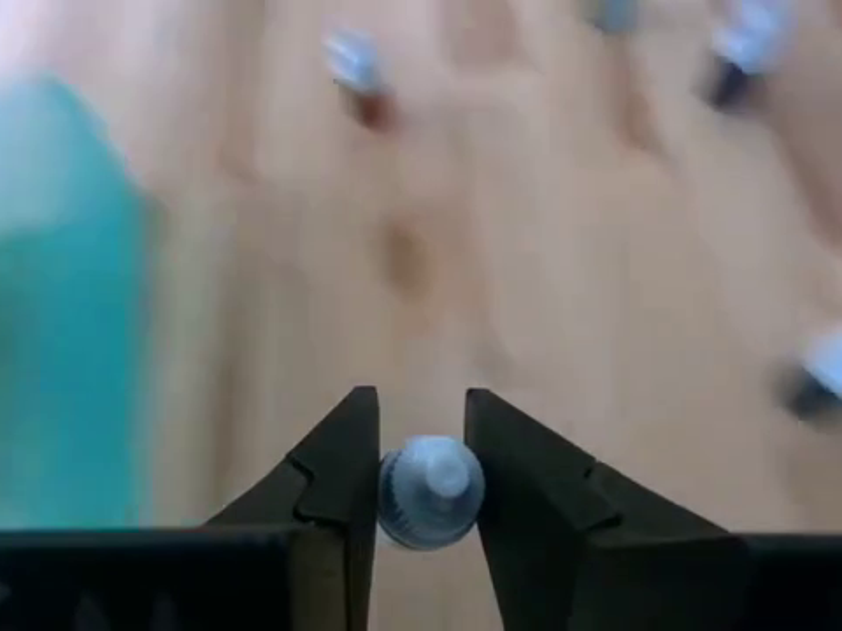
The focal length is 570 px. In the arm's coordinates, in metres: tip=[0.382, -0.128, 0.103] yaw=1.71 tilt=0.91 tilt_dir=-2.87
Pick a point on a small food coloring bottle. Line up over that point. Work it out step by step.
Small food coloring bottle: pixel (428, 491)
Going straight down, the gripper lands at: (459, 524)
Offset right in the picture ~ 0.000 m
Offset up in the picture ~ -0.018 m, ignoring height (the point only appears above the landing spot because of the viewpoint)
Picture right, in the arm's axes = (cos(yaw), sin(yaw)) = (cos(1.71), sin(1.71)) = (-0.139, 0.990)
Picture up, in the arm's axes = (-sin(yaw), cos(yaw)) = (-0.990, -0.139)
Move = offset right * picture right + offset up * picture up = 0.000 * (-0.139, 0.990) + (-0.018) * (-0.990, -0.139) = (0.018, 0.003) m
New position = tip + move = (0.382, -0.128) + (0.018, 0.003) = (0.400, -0.125) m
Length of the move = sqrt(0.018**2 + 0.003**2) = 0.018 m
Already lined up (within 0.02 m)? 0.018 < 0.02, so yes
